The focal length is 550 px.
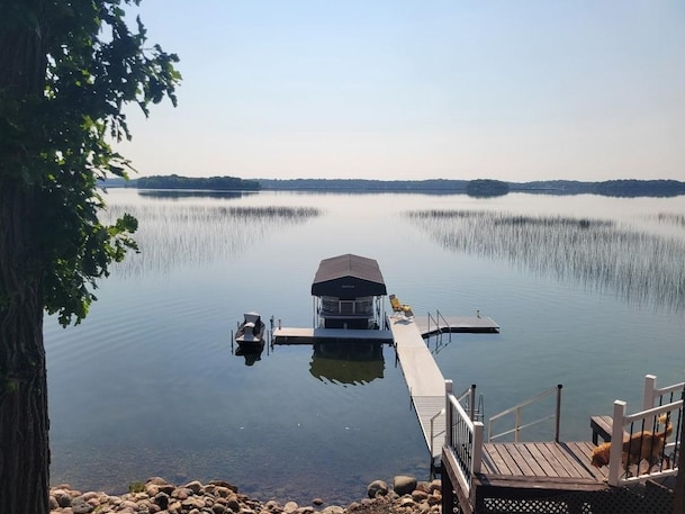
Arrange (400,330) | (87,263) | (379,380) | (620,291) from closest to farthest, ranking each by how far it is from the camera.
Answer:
(87,263), (379,380), (400,330), (620,291)

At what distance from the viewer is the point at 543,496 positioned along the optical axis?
7.18 m

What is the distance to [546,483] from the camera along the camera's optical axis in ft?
24.0

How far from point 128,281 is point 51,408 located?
18.4 m

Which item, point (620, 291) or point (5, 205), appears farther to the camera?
point (620, 291)

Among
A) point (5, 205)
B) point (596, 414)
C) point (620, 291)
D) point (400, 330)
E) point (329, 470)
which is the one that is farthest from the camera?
point (620, 291)

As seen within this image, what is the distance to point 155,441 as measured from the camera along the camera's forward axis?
1521 centimetres

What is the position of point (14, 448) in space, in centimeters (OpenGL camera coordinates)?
(-337, -196, -561)

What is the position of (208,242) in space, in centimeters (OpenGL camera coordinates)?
(-1272, 138, -5206)

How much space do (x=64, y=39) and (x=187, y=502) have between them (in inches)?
328

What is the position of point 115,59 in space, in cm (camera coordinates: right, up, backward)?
(-247, 215, -596)

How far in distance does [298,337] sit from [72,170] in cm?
1893

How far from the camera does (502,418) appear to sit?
15981 mm

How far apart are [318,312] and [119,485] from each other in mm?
14888

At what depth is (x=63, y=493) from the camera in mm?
9737

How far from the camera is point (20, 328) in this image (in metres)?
5.51

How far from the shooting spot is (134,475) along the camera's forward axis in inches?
529

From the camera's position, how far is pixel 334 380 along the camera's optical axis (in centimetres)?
2024

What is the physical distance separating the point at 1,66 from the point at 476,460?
23.8 feet

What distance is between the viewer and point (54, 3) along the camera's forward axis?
533 cm

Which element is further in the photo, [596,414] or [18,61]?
[596,414]

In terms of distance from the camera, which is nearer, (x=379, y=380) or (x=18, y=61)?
(x=18, y=61)

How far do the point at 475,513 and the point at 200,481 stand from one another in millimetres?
7957
